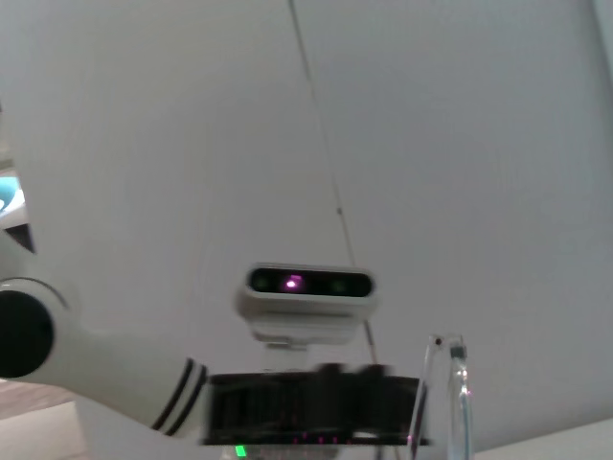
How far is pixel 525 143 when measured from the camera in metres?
0.794

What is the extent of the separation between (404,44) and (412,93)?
0.212 feet

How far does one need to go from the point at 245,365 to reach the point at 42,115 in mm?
433

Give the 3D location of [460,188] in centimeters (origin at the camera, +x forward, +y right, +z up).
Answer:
(79.7, 20.2, 5.9)

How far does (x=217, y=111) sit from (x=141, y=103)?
0.102 metres

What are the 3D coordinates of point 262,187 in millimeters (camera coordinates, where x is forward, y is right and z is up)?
(790, -68, 60)

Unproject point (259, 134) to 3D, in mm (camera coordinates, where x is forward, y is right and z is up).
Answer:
(785, -73, 131)

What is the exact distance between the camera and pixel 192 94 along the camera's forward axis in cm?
78.0

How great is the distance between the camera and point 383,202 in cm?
79.6

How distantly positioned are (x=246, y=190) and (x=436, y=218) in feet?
0.865

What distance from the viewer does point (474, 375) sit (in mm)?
818

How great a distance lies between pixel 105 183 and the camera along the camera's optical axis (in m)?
0.787

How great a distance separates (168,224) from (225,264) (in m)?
0.095

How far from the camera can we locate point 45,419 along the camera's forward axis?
2.822 meters

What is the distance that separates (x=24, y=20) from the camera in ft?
2.547

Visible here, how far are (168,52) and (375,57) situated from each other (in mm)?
277

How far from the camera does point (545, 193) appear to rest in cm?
80.1

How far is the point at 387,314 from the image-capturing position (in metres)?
0.808
